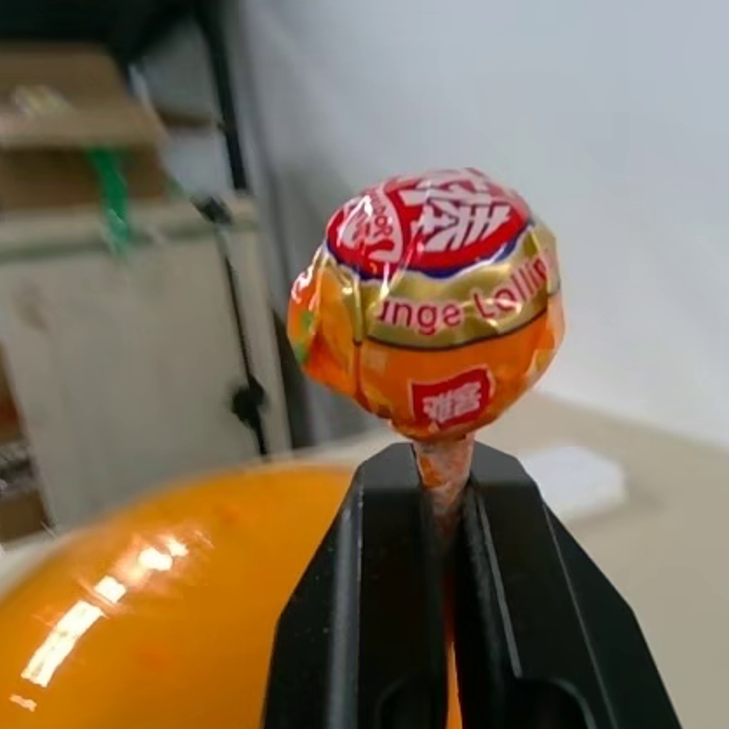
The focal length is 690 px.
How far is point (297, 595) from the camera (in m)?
0.07
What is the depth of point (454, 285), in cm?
6.8
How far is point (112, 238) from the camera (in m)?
0.90
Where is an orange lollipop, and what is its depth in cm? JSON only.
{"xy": [424, 302], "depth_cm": 6.8}
